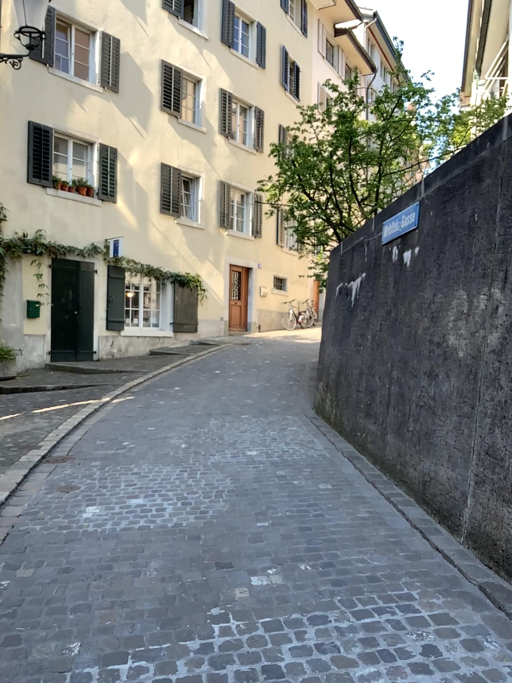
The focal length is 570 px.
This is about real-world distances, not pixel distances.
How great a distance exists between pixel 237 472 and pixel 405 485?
135 centimetres

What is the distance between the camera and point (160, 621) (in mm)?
2453

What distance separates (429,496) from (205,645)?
6.46 ft

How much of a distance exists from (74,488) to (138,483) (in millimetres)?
469

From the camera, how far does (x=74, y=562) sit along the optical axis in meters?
3.03

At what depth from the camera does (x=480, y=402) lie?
3230 mm

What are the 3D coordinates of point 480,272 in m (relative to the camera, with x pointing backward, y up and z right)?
(-3.43, 0.40, 1.34)

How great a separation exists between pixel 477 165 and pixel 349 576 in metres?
2.52

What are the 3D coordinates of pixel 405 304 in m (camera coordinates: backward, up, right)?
(-4.55, 0.28, 1.18)

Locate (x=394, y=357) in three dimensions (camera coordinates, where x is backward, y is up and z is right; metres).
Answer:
(-4.66, -0.15, 1.12)

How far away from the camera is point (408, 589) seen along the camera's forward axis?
274cm

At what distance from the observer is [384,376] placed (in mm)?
4863

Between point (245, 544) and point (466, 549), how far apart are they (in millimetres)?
1217

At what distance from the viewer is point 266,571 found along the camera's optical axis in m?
2.93

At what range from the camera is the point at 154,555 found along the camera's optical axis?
312cm

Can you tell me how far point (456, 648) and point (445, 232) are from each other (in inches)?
104

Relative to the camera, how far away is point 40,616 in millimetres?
2514

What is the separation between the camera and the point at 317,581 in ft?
9.24
